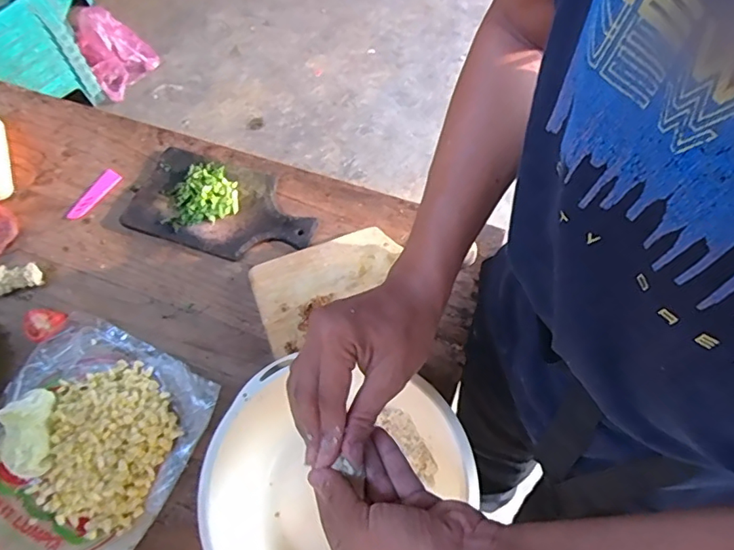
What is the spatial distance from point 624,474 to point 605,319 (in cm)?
19.5

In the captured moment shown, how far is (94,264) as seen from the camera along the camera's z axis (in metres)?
0.70

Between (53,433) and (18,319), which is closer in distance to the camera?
(53,433)

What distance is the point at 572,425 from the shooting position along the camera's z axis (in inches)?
17.05

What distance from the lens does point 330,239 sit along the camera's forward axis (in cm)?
69.2

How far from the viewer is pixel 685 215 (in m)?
0.21

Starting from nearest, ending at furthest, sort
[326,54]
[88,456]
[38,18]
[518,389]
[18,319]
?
1. [518,389]
2. [88,456]
3. [18,319]
4. [38,18]
5. [326,54]

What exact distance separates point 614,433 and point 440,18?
6.575 feet

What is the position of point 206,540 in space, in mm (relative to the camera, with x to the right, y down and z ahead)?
(-141, 232, 454)

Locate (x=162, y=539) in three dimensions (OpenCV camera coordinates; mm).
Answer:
(-214, 277, 544)

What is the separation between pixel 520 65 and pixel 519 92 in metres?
0.02

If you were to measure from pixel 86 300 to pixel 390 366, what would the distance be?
19.73 inches

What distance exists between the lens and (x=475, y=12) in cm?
204.8

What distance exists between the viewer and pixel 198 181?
72.1 centimetres

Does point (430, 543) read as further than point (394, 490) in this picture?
No

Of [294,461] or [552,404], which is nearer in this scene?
[552,404]

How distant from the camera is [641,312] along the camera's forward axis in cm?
26.3

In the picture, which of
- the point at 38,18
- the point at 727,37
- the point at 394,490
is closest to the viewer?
the point at 727,37

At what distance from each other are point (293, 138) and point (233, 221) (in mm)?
1161

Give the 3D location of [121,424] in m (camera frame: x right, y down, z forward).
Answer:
(-0.271, 0.165, 0.573)

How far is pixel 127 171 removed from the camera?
759 millimetres

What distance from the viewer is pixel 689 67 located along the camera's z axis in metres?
0.18

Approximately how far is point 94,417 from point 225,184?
338mm
